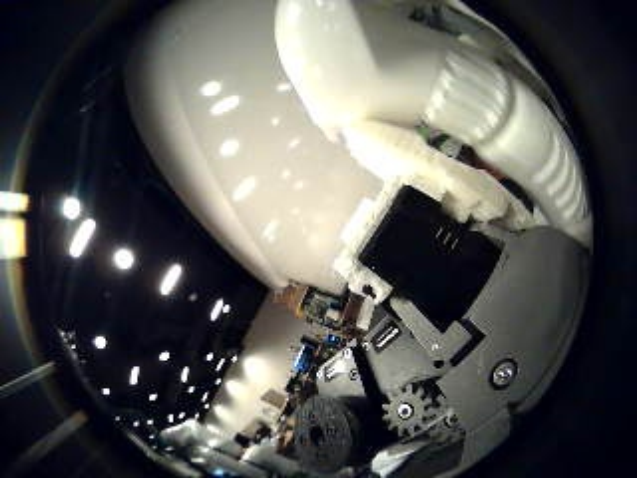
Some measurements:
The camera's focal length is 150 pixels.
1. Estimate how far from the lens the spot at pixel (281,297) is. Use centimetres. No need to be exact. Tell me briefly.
The camera is separated from the spot at pixel (281,297) by 247 centimetres.
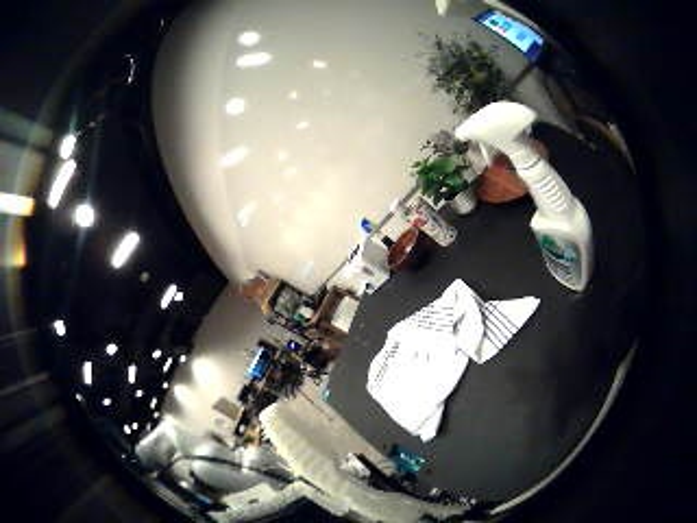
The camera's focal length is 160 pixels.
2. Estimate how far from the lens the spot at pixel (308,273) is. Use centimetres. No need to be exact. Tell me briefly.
The camera is separated from the spot at pixel (308,273) by 189 centimetres.
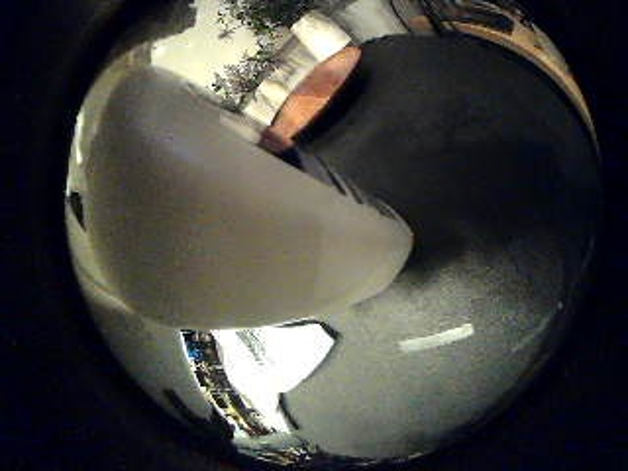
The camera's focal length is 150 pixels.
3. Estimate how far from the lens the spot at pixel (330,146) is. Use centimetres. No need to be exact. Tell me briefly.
The camera is separated from the spot at pixel (330,146) by 20 centimetres.
